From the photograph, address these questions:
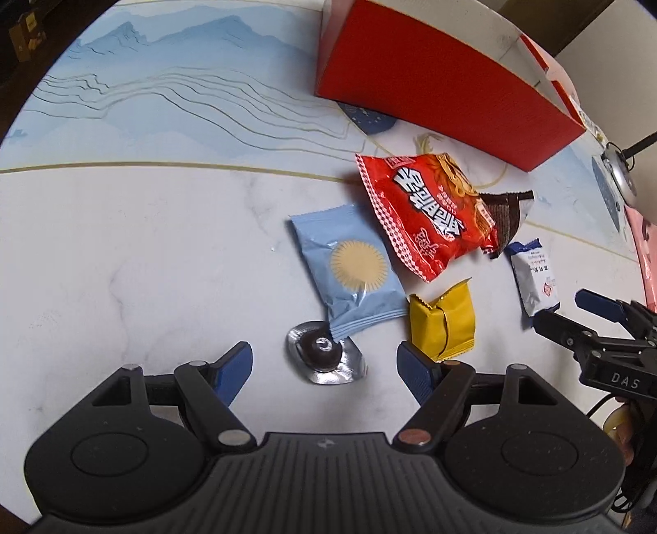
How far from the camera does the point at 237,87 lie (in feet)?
0.728

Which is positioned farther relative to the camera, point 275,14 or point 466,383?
point 275,14

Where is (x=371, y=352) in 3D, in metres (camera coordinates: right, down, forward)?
(0.030, 0.050, 0.191)

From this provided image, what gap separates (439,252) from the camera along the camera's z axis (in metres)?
0.199

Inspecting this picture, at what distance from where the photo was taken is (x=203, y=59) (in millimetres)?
222

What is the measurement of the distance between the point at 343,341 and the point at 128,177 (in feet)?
0.600

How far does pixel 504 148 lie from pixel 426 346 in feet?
0.808

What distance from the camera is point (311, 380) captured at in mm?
176

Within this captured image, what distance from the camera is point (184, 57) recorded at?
0.217 m

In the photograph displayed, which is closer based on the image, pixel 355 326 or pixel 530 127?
pixel 355 326

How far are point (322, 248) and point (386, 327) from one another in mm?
67

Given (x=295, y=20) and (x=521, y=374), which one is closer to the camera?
(x=521, y=374)

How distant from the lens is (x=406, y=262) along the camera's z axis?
193 mm

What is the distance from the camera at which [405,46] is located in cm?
17.9

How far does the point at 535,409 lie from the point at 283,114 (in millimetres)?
250

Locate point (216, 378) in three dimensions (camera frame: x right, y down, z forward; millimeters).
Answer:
(-38, 36, 98)

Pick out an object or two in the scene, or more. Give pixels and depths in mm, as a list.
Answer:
- yellow packet [444,319]: 187 mm
- red box [444,81]: 207 mm
- light blue packet [353,270]: 183 mm
- silver foil candy [323,357]: 173 mm
- red snack bag [427,210]: 201 mm

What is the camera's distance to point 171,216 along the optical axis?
17.8 cm
